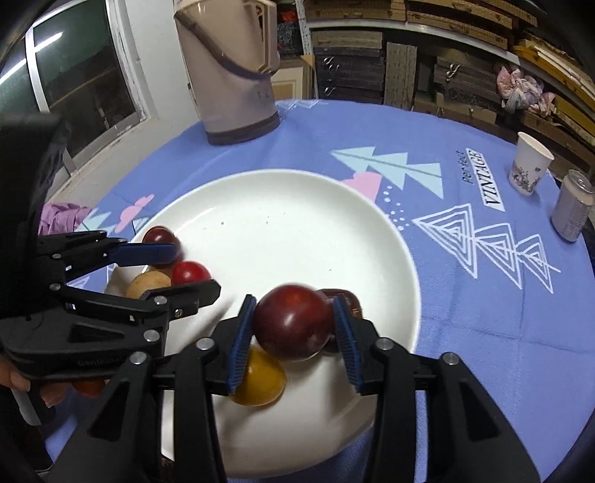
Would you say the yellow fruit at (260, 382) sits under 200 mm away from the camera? Yep
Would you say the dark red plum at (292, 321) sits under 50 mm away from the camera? Nope
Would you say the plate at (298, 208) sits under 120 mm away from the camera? Nope
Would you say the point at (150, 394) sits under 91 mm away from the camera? Yep
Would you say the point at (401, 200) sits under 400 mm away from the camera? Yep
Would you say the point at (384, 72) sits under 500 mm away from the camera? Nope
